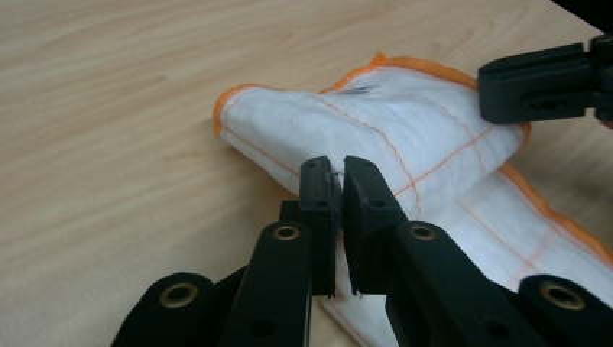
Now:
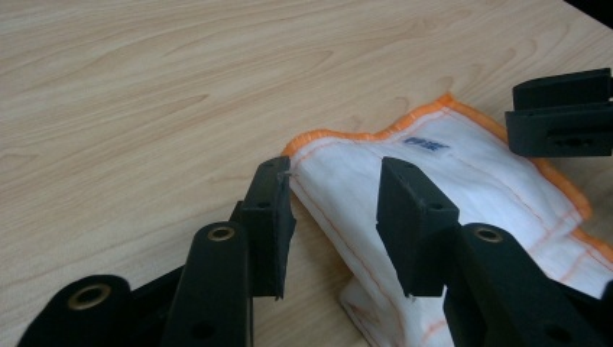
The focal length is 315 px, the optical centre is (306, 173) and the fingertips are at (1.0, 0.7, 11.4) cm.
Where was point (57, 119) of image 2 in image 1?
[7, 101]
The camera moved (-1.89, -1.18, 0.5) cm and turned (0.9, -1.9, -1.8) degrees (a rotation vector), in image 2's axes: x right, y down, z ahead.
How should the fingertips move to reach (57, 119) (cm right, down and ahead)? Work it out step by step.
Match in image 1: (7, 101)
Lens distortion: small
Without the rotation = (7, 101) rotated by (-0.9, 1.9, 1.8) degrees = (29, 99)
Parallax in x = 29 - 57 = -28 px
Pixels from centre = 29 - 306 = -277 px
Depth = (focal length * move right - pixels from centre * move ahead) / parallax = (315 * (-1.89) - (-277) * 0.5) / (-28) = (-595.35 - (-138.5)) / (-28) = -456.85 / (-28) = 16.3 cm
Right of the camera: about -13.1 cm
Down from the camera: about -2.9 cm
From the fingertips = (right, down, depth) - fingertips = (-13.1, -2.9, 16.3) - (1.0, 0.7, 11.4) = (-14.1, -3.6, 4.9) cm
If I closed now, would that point be between the fingertips? no
